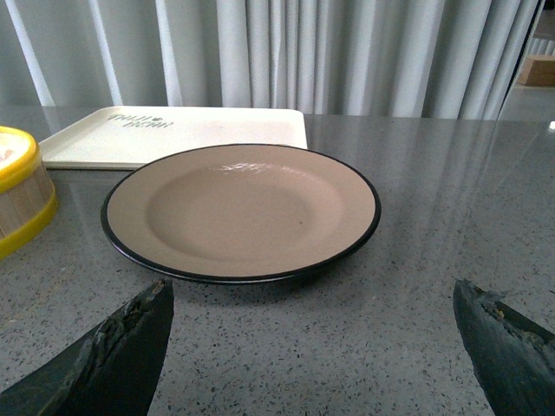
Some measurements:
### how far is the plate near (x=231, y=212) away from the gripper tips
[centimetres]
22.7 centimetres

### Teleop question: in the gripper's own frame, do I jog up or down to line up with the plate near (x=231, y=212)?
down

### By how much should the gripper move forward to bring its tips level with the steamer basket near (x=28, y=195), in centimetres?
19.6 centimetres

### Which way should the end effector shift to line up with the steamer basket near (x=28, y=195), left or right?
left

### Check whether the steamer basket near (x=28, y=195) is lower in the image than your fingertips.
no

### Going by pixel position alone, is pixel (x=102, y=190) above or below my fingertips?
above

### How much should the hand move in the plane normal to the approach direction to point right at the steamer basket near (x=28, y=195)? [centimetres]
left by 23.2 centimetres and down by 7.0 centimetres

